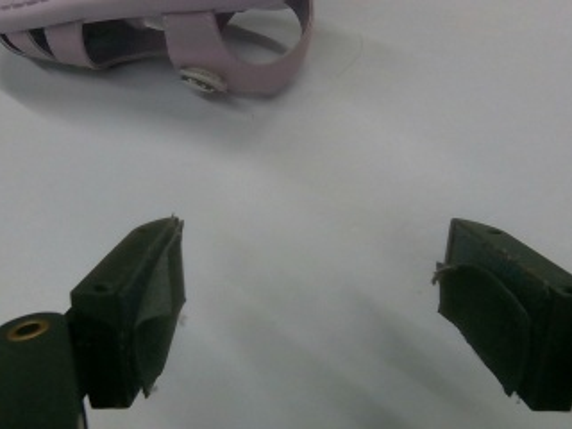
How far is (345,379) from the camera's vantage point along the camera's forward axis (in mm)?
118

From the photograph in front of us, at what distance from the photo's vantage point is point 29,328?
2.45 inches

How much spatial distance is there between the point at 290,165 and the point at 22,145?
12.0 cm

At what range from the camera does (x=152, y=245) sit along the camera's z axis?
0.263ft

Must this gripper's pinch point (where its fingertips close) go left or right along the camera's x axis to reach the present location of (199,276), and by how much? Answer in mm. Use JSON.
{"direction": "left", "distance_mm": 37}

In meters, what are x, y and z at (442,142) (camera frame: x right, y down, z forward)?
(0.069, -0.032, 0.173)

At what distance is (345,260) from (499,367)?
68 millimetres

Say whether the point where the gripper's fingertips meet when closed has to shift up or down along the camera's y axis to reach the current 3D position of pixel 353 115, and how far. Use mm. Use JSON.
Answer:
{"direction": "up", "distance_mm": 53}

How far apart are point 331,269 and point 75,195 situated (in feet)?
0.35

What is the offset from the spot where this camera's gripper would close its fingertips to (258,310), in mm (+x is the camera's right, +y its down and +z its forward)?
(-15, 26, 17)

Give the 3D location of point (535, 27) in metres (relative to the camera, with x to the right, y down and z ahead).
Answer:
(0.141, -0.106, 0.222)

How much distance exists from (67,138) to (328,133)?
11.8 centimetres

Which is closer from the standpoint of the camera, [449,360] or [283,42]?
[449,360]

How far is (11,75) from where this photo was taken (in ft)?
0.65

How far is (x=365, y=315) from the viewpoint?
12.9 centimetres

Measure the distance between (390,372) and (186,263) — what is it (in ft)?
0.25

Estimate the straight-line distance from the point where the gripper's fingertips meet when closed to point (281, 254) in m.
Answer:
0.03

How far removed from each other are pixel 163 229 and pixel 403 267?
0.287ft

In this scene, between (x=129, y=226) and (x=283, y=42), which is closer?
(x=129, y=226)

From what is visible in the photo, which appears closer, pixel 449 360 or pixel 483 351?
pixel 483 351

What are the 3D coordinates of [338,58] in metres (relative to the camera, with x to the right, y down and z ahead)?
(0.028, -0.083, 0.205)

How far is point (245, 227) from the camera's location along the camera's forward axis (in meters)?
0.15

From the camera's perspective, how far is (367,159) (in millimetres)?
166

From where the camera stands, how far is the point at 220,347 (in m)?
0.12

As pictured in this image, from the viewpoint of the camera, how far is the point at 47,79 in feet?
0.64

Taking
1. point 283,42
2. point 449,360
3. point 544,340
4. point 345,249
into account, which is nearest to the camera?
point 544,340

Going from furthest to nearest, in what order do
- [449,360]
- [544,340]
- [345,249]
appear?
[345,249], [449,360], [544,340]
